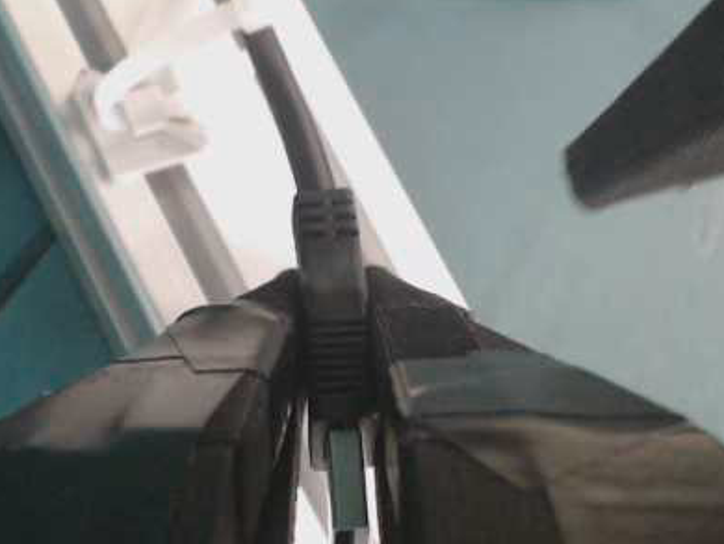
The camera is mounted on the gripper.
- depth at the surface at (578, 119): 29cm
- the surface at (149, 26) / the surface at (433, 162) distance: 8cm
- distance from camera to the surface at (138, 203): 21cm
- depth at the surface at (433, 162): 27cm
